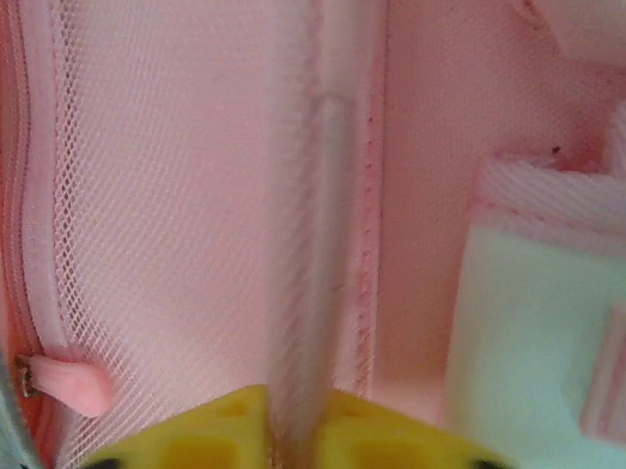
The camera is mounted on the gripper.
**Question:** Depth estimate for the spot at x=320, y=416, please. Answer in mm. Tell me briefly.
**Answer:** Around 76 millimeters.

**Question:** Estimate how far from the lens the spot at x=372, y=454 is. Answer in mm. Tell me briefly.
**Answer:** Roughly 71 millimeters from the viewpoint.

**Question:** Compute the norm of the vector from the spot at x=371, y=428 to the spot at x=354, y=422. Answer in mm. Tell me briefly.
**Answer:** Straight line: 3 millimeters.

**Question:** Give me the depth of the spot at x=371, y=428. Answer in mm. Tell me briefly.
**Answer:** Maybe 73 millimeters.

